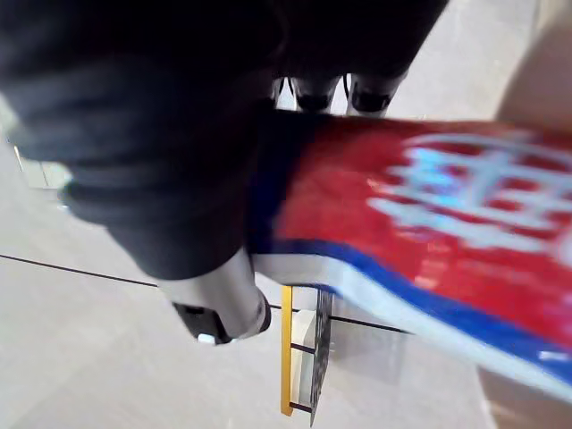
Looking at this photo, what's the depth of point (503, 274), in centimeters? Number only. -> 5.9
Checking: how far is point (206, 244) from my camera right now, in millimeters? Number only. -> 70
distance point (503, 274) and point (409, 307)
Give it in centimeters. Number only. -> 2.1
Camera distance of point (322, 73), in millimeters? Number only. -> 78
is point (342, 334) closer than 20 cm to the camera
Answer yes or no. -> No.
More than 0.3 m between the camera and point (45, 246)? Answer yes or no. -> Yes.
